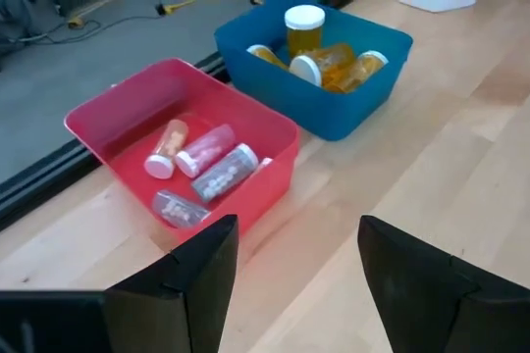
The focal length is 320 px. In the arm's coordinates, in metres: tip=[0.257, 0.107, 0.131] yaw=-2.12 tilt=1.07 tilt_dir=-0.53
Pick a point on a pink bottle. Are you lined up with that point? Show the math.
Pink bottle: at (201, 152)
Going straight down, the gripper lands at: (290, 345)
Error right in the picture ≈ -0.079 m
Error up in the picture ≈ 0.162 m
Picture right, in the arm's axes = (cos(yaw), sin(yaw)) = (cos(-2.12), sin(-2.12)) = (-0.522, -0.853)
Picture up, in the arm's axes = (-sin(yaw), cos(yaw)) = (0.853, -0.522)
Move = error right × picture right + error up × picture up = -0.079 × (-0.522, -0.853) + 0.162 × (0.853, -0.522) = (0.179, -0.017) m
New position = tip + move = (0.257, 0.107) + (0.179, -0.017) = (0.436, 0.090) m
Length of the move = √(0.179² + (-0.017)²) = 0.180 m
Lined up (within 0.02 m)? 0.180 ≥ 0.02, so no
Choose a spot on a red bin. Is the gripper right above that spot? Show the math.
Red bin: at (116, 123)
Going straight down, the gripper lands at: (290, 345)
Error right in the picture ≈ -0.166 m
Error up in the picture ≈ 0.191 m
Picture right, in the arm's axes = (cos(yaw), sin(yaw)) = (cos(-2.12), sin(-2.12)) = (-0.522, -0.853)
Picture up, in the arm's axes = (-sin(yaw), cos(yaw)) = (0.853, -0.522)
Move = error right × picture right + error up × picture up = -0.166 × (-0.522, -0.853) + 0.191 × (0.853, -0.522) = (0.250, 0.042) m
New position = tip + move = (0.257, 0.107) + (0.250, 0.042) = (0.507, 0.149) m
Length of the move = √(0.250² + 0.042²) = 0.254 m
Lined up (within 0.02 m)? 0.254 ≥ 0.02, so no
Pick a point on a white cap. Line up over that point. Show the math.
White cap: at (303, 16)
Going straight down, the gripper lands at: (290, 345)
Error right in the picture ≈ 0.027 m
Error up in the picture ≈ 0.324 m
Picture right, in the arm's axes = (cos(yaw), sin(yaw)) = (cos(-2.12), sin(-2.12)) = (-0.522, -0.853)
Picture up, in the arm's axes = (-sin(yaw), cos(yaw)) = (0.853, -0.522)
Move = error right × picture right + error up × picture up = 0.027 × (-0.522, -0.853) + 0.324 × (0.853, -0.522) = (0.262, -0.192) m
New position = tip + move = (0.257, 0.107) + (0.262, -0.192) = (0.519, -0.085) m
Length of the move = √(0.262² + (-0.192)²) = 0.325 m
Already lined up (within 0.02 m)? 0.325 ≥ 0.02, so no
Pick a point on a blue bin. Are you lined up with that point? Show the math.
Blue bin: at (328, 113)
Going straight down, the gripper lands at: (290, 345)
Error right in the picture ≈ 0.042 m
Error up in the picture ≈ 0.188 m
Picture right, in the arm's axes = (cos(yaw), sin(yaw)) = (cos(-2.12), sin(-2.12)) = (-0.522, -0.853)
Picture up, in the arm's axes = (-sin(yaw), cos(yaw)) = (0.853, -0.522)
Move = error right × picture right + error up × picture up = 0.042 × (-0.522, -0.853) + 0.188 × (0.853, -0.522) = (0.138, -0.134) m
New position = tip + move = (0.257, 0.107) + (0.138, -0.134) = (0.395, -0.027) m
Length of the move = √(0.138² + (-0.134)²) = 0.192 m
Lined up (within 0.02 m)? 0.192 ≥ 0.02, so no
